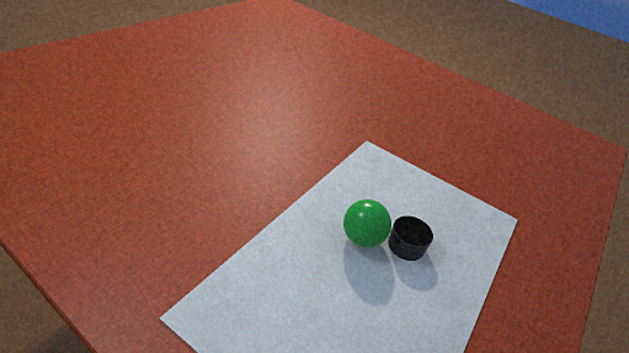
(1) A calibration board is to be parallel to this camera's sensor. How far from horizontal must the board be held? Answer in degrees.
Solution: 49°.
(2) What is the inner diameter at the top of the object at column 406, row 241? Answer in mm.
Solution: 54 mm.
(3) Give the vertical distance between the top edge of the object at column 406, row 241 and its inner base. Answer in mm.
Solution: 30 mm.
